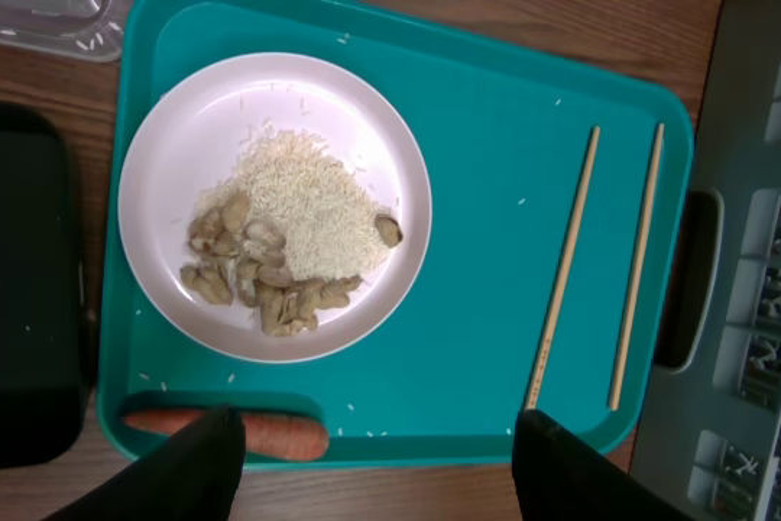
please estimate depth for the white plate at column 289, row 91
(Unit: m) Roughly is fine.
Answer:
0.29 m from the camera.
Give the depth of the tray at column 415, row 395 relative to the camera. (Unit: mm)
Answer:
Approximately 348 mm.
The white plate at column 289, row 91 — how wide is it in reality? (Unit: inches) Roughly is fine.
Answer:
My estimate is 7 in.
